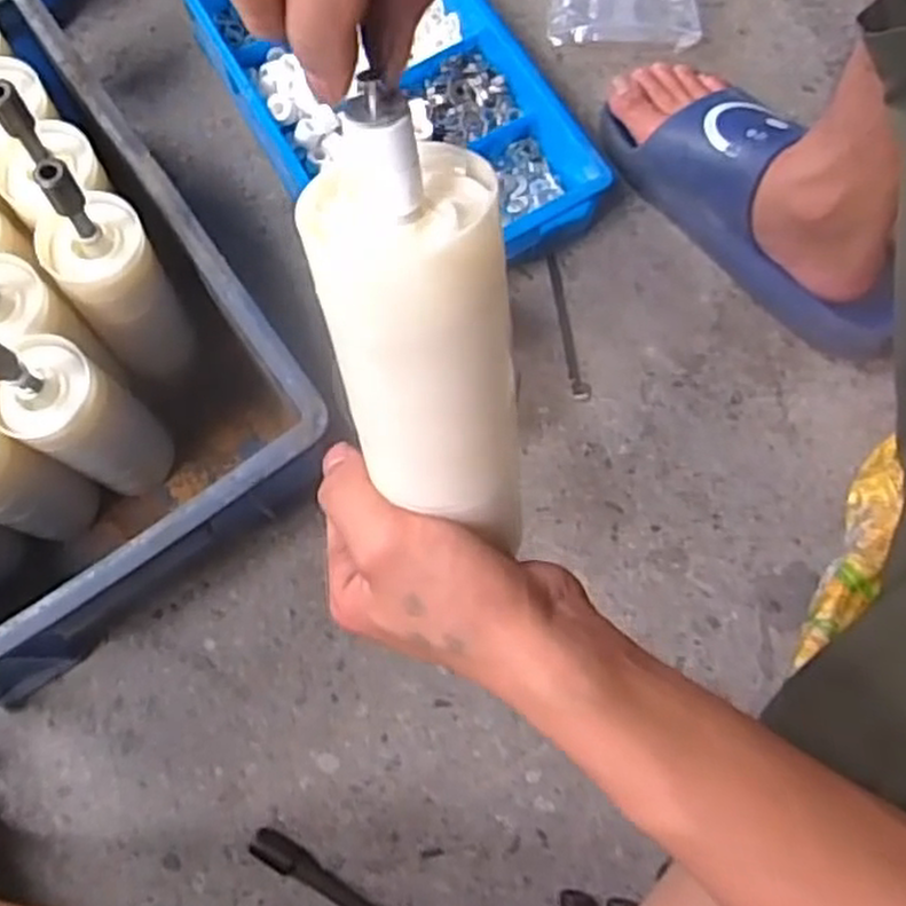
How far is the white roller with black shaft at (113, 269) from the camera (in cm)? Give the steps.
Edges: (34, 170), (191, 364)
Real size ≈ 15.7 cm
Size in the image = sqrt((191 - 34)^2 + (364 - 170)^2) = 250 px
Focal length ≈ 850 px
Depth = focal length * real size / size in the image = 850 * 15.7 / 250 = 53.4 cm
